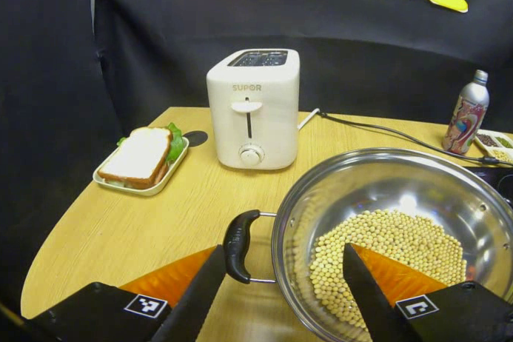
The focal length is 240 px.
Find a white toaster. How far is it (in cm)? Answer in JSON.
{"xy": [254, 78], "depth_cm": 25.4}
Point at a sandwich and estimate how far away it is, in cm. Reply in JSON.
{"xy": [135, 168], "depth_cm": 27.0}
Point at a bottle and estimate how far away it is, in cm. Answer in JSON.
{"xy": [474, 94], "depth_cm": 30.9}
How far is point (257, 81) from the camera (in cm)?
25.3
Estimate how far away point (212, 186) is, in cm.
30.0
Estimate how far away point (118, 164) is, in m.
0.27
